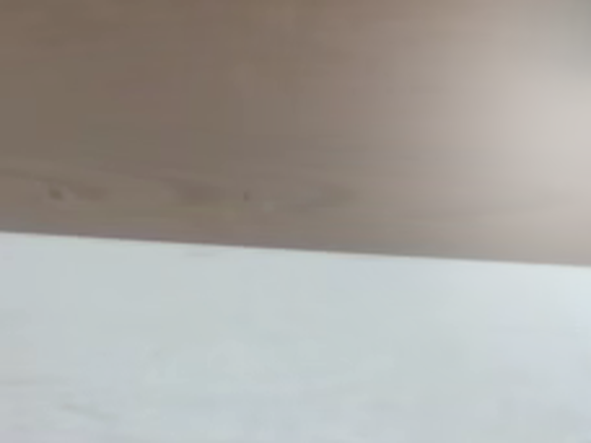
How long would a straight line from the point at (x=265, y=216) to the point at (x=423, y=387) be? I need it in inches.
6.2 in
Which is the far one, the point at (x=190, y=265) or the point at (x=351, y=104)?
the point at (x=190, y=265)
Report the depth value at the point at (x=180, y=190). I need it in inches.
21.9 in
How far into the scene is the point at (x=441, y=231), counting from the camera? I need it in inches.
22.9 in
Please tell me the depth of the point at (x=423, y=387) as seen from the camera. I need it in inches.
22.8 in
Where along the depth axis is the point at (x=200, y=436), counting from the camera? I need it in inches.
22.5 in
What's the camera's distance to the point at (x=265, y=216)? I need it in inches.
22.9 in
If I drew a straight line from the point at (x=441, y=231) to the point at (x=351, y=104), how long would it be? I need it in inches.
6.5 in
